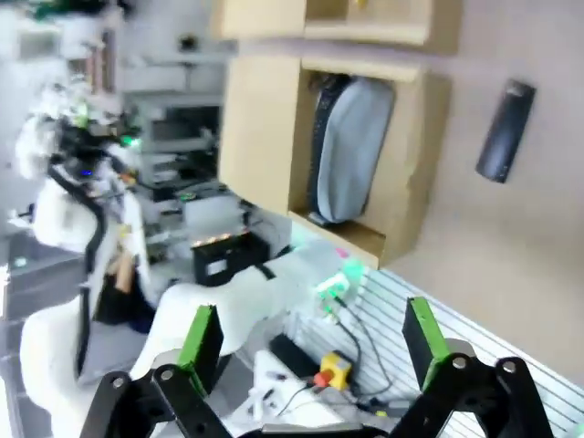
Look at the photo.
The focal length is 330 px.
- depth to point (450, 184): 15 inches
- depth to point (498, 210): 14 inches
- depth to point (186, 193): 90 inches
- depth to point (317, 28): 15 inches
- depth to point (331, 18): 16 inches
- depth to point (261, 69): 19 inches
